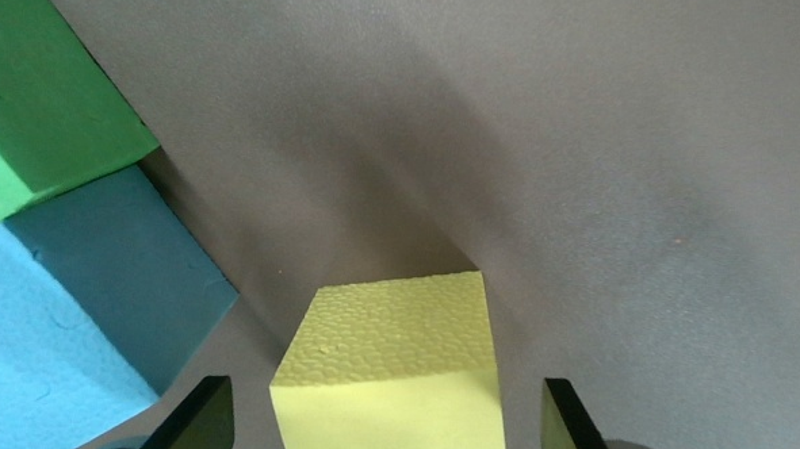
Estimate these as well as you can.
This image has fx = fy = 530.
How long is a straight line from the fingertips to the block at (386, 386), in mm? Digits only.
34

